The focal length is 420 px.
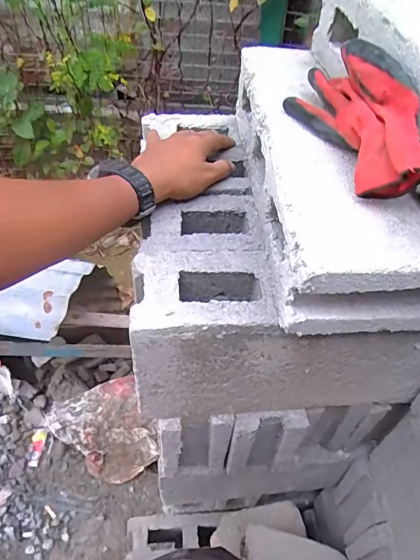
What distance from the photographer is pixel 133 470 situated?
1332 mm

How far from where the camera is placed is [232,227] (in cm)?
51.5

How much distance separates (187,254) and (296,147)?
15.4cm

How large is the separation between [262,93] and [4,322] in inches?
33.95

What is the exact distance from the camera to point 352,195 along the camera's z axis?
364 mm

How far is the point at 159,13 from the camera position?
1.368m

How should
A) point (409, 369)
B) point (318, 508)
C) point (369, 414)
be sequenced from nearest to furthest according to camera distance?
point (409, 369) < point (369, 414) < point (318, 508)

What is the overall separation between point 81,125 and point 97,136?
0.132 metres

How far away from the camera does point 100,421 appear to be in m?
1.324

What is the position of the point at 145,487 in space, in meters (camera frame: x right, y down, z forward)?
(-0.206, 0.669, 1.344)

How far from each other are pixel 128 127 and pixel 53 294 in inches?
38.79

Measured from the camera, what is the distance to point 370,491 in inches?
26.52

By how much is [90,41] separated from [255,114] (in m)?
1.224

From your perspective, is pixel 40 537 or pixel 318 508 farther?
pixel 40 537

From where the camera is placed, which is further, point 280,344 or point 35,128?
point 35,128

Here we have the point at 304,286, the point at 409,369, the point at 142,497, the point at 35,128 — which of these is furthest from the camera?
the point at 35,128

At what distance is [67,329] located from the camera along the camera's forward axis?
4.316ft

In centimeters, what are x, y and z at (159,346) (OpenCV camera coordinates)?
(-4.8, 6.3, 39.8)

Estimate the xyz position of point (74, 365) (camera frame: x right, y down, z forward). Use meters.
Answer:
(-0.493, 0.313, 1.535)

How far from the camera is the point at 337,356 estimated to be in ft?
1.465

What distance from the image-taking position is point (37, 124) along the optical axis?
1559 mm

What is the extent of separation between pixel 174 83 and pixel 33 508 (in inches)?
58.53

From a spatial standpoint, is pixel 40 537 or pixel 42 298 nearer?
pixel 42 298
